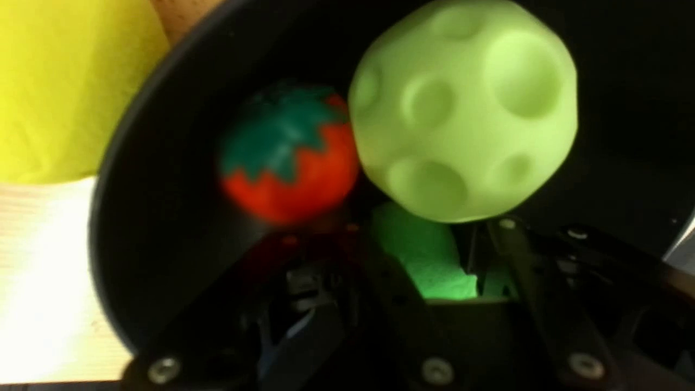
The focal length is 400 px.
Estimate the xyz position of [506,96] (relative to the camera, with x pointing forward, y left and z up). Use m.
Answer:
(0.097, -0.038, 0.024)

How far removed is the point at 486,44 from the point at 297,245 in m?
0.074

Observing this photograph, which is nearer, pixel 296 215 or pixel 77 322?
pixel 296 215

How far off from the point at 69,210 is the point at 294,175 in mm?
98

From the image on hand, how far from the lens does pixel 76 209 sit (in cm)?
15.2

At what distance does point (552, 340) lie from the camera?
0.075m

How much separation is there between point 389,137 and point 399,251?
0.047 meters

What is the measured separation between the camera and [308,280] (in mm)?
113

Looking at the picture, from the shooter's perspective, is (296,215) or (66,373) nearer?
(296,215)

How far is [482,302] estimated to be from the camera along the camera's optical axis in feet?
0.305

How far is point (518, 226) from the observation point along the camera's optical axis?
4.78 inches

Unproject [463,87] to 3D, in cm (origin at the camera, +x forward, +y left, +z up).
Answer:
(9.5, -2.7, 2.6)

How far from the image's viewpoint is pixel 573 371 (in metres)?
0.068

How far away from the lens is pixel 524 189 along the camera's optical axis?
10.7cm

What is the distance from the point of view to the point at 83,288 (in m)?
0.173

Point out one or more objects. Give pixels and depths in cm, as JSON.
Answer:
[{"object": "pale green ball", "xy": [464, 109], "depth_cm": 9.6}]
